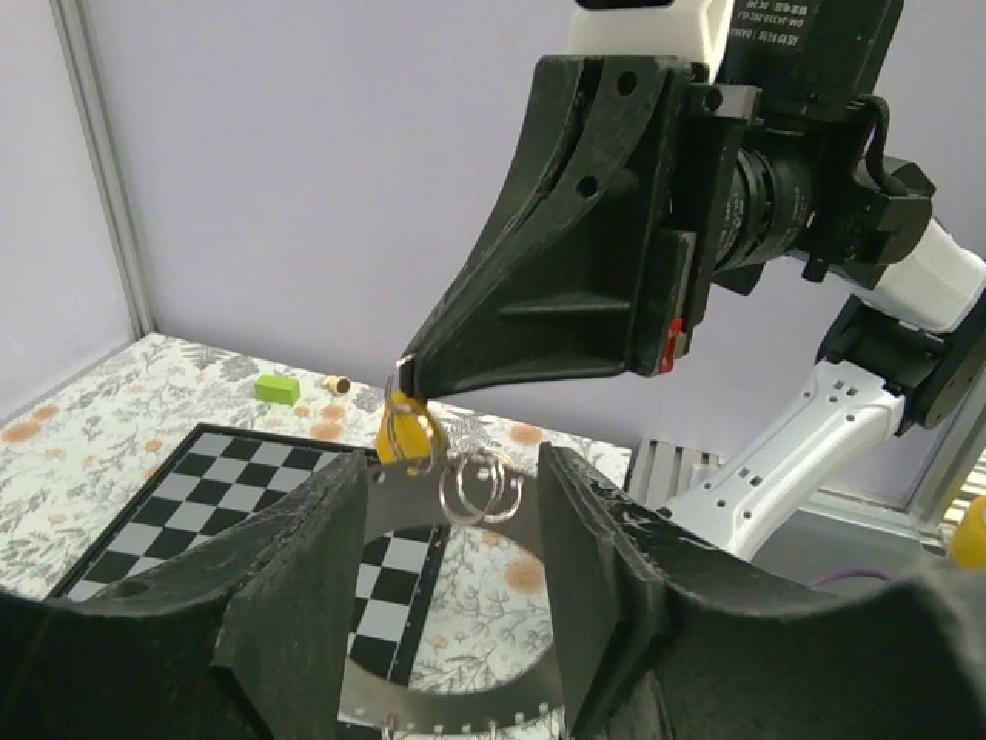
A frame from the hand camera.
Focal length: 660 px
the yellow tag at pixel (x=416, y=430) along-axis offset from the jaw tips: 0.036 meters
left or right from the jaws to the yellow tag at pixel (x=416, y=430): left
